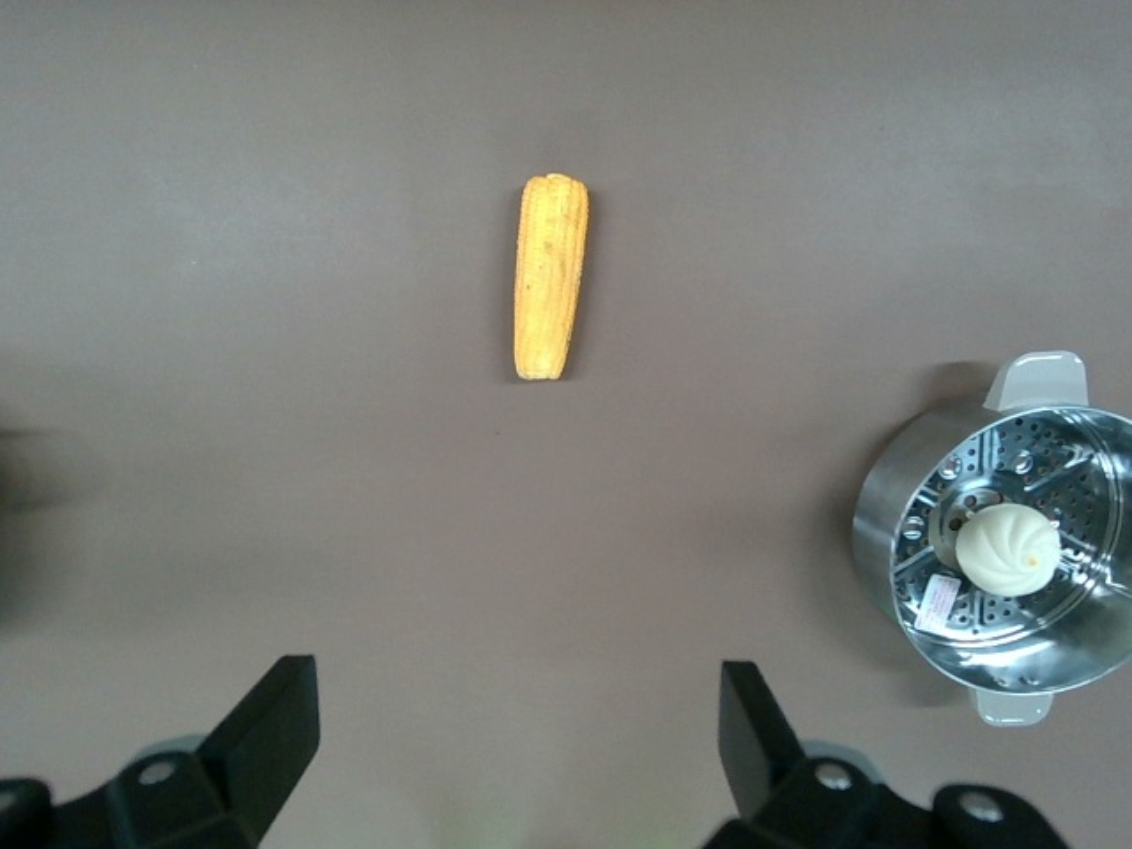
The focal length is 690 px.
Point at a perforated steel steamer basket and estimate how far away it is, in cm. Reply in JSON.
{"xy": [1032, 446], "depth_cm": 58.7}
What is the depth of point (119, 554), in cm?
60.6
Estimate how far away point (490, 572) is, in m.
0.61
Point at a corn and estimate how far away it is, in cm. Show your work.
Position in the image: (556, 202)
Edge pixels: (536, 378), (558, 174)
Size in the image = sqrt((558 - 536)^2 + (378 - 174)^2) = 205 px
Physical size ≈ 15.3 cm
Distance = focal length * physical size / size in the image = 690 * 15.3 / 205 = 51.5 cm
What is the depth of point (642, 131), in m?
0.54
